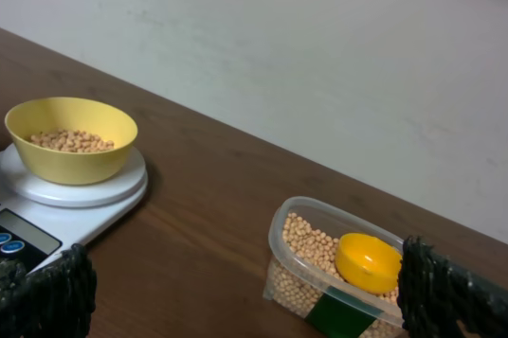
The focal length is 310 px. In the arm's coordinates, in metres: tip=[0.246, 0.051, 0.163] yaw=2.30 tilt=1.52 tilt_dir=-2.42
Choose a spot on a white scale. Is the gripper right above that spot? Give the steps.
White scale: at (14, 216)
Going straight down, the gripper lands: below the picture
Offset right in the picture ≈ -0.172 m
Offset up in the picture ≈ 0.155 m
Picture right, in the arm's axes = (cos(yaw), sin(yaw)) = (cos(2.30), sin(2.30)) = (-0.666, 0.746)
Picture up, in the arm's axes = (-sin(yaw), cos(yaw)) = (-0.746, -0.666)
Move = offset right × picture right + offset up × picture up = -0.172 × (-0.666, 0.746) + 0.155 × (-0.746, -0.666) = (-0.001, -0.232) m
Target = tip + move = (0.246, 0.051) + (-0.001, -0.232) = (0.245, -0.181) m
Length of the move = √((-0.001)² + (-0.232)²) = 0.232 m
Lined up (within 0.02 m)? 0.232 ≥ 0.02, so no
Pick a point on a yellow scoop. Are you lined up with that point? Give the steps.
Yellow scoop: at (369, 260)
Going straight down, the gripper lands: below the picture
Offset right in the picture ≈ 0.155 m
Offset up in the picture ≈ 0.150 m
Picture right, in the arm's axes = (cos(yaw), sin(yaw)) = (cos(2.30), sin(2.30)) = (-0.666, 0.746)
Picture up, in the arm's axes = (-sin(yaw), cos(yaw)) = (-0.746, -0.666)
Move = offset right × picture right + offset up × picture up = 0.155 × (-0.666, 0.746) + 0.150 × (-0.746, -0.666) = (-0.215, 0.016) m
Target = tip + move = (0.246, 0.051) + (-0.215, 0.016) = (0.031, 0.067) m
Length of the move = √((-0.215)² + 0.016²) = 0.216 m
Lined up (within 0.02 m)? 0.216 ≥ 0.02, so no
